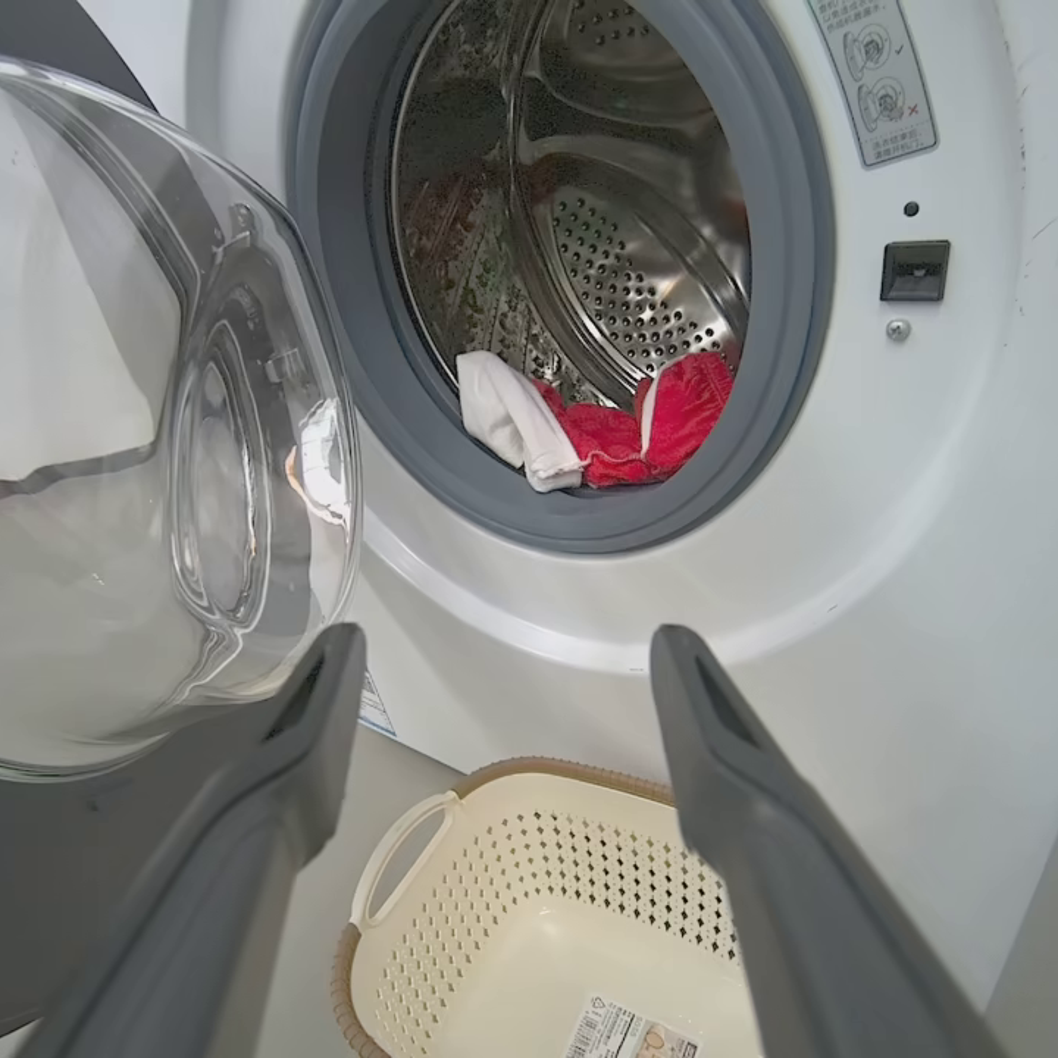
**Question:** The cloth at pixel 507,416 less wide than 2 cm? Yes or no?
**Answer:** no

